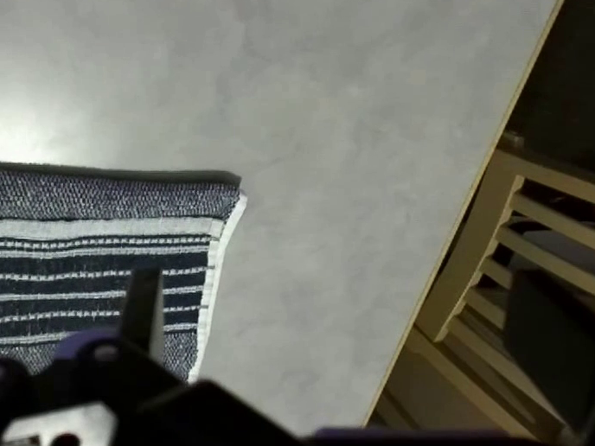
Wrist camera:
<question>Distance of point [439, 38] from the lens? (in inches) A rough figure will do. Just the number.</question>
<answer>21</answer>
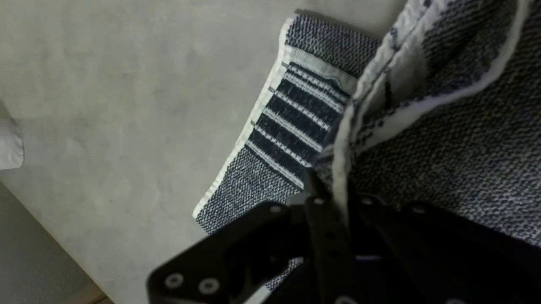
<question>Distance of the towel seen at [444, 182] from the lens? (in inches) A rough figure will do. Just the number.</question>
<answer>6</answer>
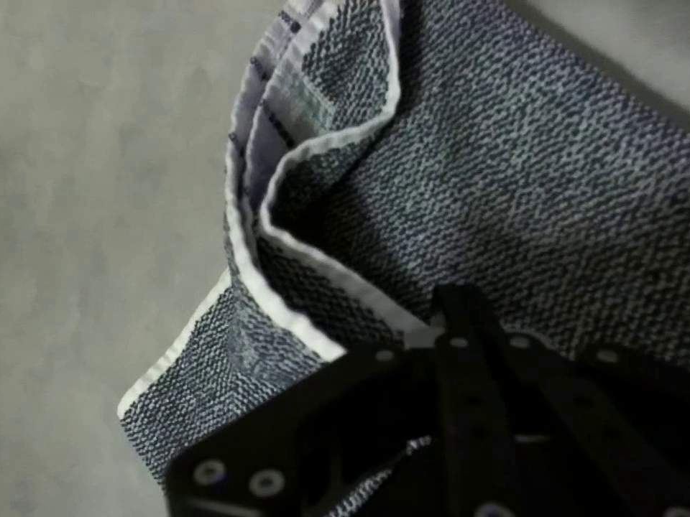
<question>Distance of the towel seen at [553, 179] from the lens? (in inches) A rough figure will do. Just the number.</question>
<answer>7</answer>
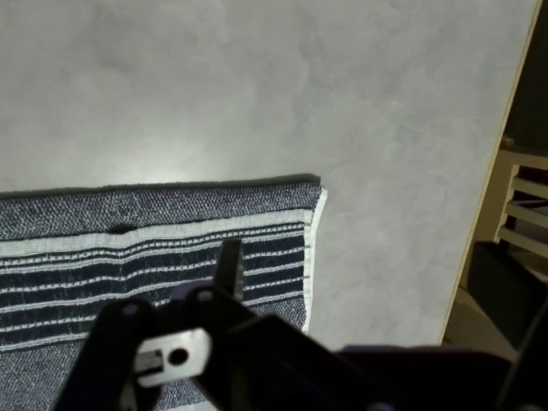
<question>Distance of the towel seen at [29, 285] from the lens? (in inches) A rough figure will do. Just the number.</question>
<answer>14</answer>
